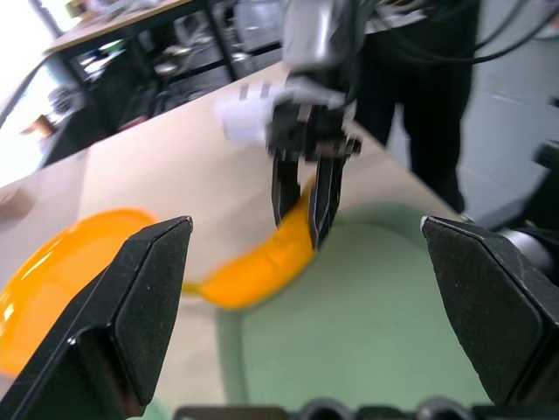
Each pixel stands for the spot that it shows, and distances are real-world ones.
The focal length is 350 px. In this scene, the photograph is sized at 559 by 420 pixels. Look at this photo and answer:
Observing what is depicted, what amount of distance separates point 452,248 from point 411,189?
24.8cm

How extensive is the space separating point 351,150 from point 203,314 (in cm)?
17.9

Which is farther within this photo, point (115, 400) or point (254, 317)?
point (254, 317)

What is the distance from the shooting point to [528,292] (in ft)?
0.205

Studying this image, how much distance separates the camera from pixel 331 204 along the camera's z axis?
0.834ft

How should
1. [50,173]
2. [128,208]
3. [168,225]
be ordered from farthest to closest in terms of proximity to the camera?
1. [50,173]
2. [128,208]
3. [168,225]

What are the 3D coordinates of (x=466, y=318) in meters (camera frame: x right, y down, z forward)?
(0.044, 0.025, 0.080)

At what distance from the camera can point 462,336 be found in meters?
0.081

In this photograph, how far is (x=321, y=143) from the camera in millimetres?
234

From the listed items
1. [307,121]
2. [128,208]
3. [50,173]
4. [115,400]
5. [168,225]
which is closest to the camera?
[115,400]

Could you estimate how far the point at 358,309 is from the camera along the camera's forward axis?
0.252m

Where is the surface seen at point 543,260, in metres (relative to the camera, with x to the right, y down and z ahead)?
(0.256, 0.048, 0.329)

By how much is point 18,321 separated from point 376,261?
36.5 centimetres

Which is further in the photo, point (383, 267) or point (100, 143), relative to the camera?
point (100, 143)

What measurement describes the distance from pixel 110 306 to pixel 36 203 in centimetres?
59.0

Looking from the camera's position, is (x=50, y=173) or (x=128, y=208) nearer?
(x=128, y=208)

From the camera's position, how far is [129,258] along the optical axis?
0.073 m

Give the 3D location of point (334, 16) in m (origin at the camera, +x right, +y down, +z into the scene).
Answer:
(0.038, -0.136, 0.238)

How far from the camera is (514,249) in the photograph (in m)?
0.074

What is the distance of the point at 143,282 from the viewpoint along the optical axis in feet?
0.225

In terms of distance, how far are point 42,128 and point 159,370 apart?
4.967 feet

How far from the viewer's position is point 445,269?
0.091 meters
